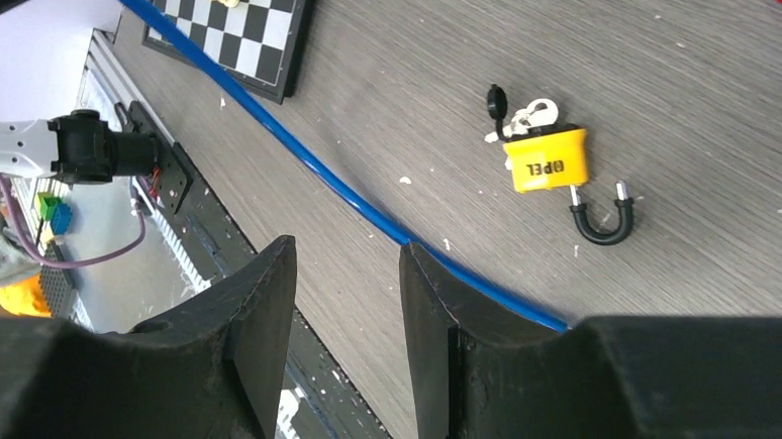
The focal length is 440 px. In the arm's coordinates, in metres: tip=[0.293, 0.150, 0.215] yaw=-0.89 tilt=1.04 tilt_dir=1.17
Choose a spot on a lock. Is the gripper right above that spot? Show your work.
Lock: pixel (542, 141)
Spot straight below the gripper: (530, 220)
Gap right in the picture: about 0.016 m
Gap up in the picture: about 0.051 m
Picture right, in the arm's axes = (cos(yaw), sin(yaw)) = (cos(-0.89), sin(-0.89)) = (0.629, -0.777)
Picture up, in the arm's axes = (-sin(yaw), cos(yaw)) = (0.777, 0.629)
Move = gap right * picture right + gap up * picture up = 0.016 * (0.629, -0.777) + 0.051 * (0.777, 0.629) = (0.050, 0.020) m
Target = tip + move = (0.293, 0.150) + (0.050, 0.020) = (0.343, 0.170) m
Distance to move = sqrt(0.050^2 + 0.020^2) = 0.054 m
Lined up (within 0.02 m)? 0.054 >= 0.02, so no
